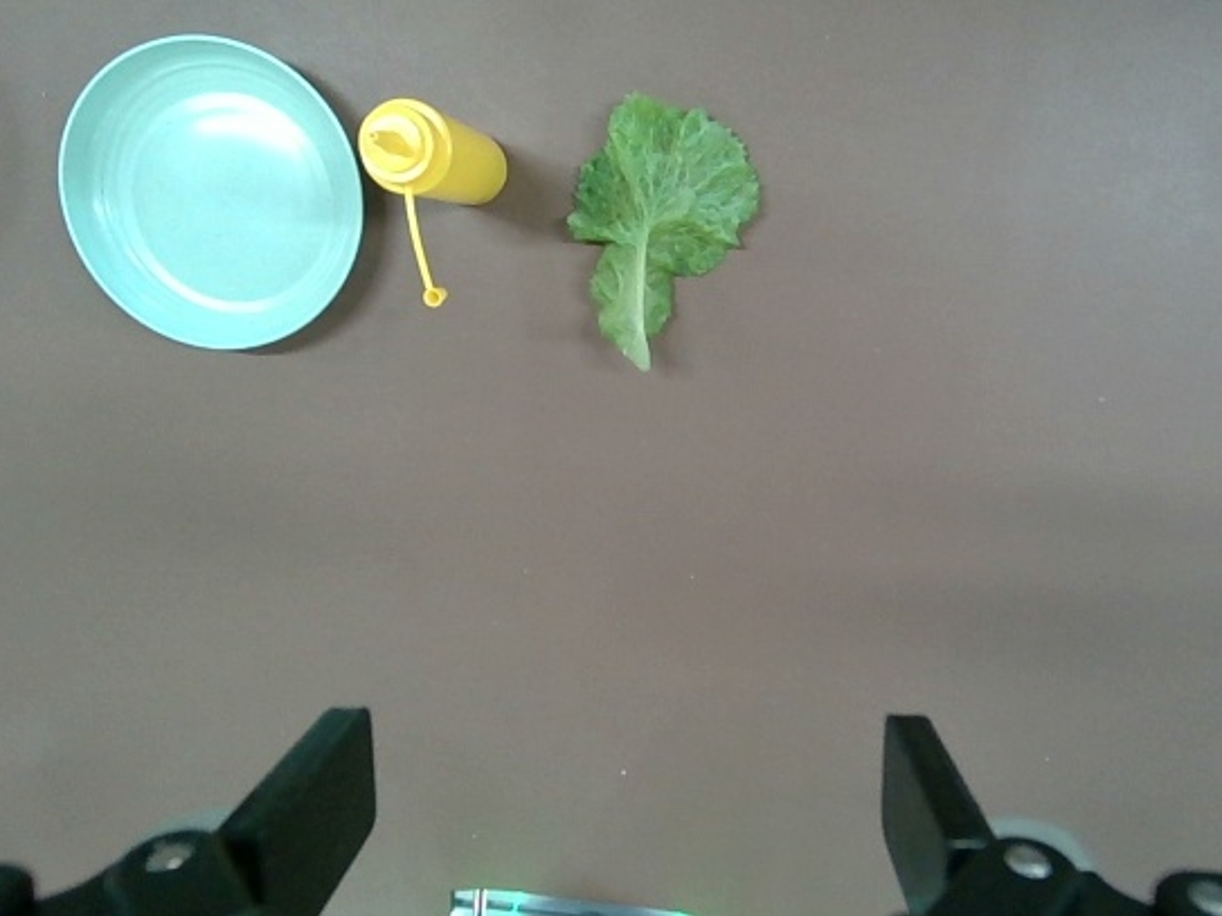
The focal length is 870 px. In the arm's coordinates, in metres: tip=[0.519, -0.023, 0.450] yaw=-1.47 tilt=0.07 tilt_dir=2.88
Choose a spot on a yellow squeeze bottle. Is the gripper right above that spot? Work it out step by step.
Yellow squeeze bottle: pixel (421, 154)
Where the gripper would land: (688, 386)
Gap right in the picture ~ -0.128 m
Gap up in the picture ~ 0.142 m
Picture right, in the arm's axes = (cos(yaw), sin(yaw)) = (cos(-1.47), sin(-1.47)) = (0.101, -0.995)
Picture up, in the arm's axes = (-sin(yaw), cos(yaw)) = (0.995, 0.101)
Move = gap right * picture right + gap up * picture up = -0.128 * (0.101, -0.995) + 0.142 * (0.995, 0.101) = (0.128, 0.142) m
Target = tip + move = (0.519, -0.023) + (0.128, 0.142) = (0.647, 0.119) m
Distance to move = sqrt(0.128**2 + 0.142**2) = 0.191 m
Lined up (within 0.02 m)? 0.191 >= 0.02, so no
